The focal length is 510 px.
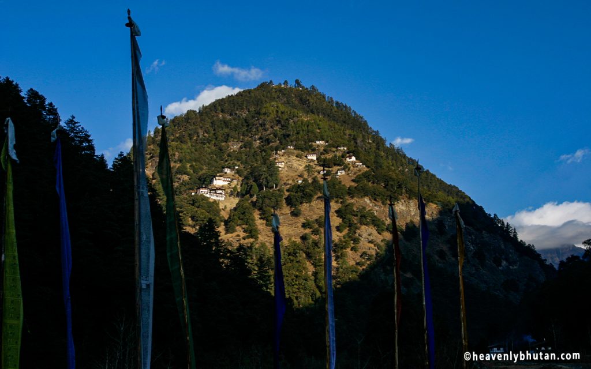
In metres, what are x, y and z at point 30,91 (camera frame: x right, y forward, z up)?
(-20.17, 38.91, 7.11)

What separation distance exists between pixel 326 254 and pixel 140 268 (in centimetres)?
704

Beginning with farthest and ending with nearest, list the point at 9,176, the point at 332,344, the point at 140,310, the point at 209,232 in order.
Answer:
the point at 209,232 > the point at 332,344 > the point at 9,176 > the point at 140,310

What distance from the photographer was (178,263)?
10.2 m

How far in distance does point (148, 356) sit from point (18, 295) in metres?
3.05

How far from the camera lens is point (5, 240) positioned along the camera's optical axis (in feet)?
32.5

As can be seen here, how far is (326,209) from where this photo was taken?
15922 millimetres

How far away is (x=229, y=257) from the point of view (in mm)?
50219

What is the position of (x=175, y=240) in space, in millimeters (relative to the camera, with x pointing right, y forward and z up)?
(-2385, 10164, -1121)

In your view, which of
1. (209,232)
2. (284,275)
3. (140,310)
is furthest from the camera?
(284,275)

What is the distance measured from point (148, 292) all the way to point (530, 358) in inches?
1149

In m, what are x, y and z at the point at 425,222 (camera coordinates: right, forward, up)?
(4.46, 17.58, -1.32)

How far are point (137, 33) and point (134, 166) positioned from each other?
9.18 feet

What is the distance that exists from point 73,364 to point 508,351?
4532cm

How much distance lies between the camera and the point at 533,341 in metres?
62.3

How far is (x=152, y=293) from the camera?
9.28 m

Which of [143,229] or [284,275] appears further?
[284,275]

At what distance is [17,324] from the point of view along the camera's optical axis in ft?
31.7

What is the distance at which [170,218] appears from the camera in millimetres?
10344

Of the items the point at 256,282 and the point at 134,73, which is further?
the point at 256,282

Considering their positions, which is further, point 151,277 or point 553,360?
point 553,360

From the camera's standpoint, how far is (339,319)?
6594 centimetres

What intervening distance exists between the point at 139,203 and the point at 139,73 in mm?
2732
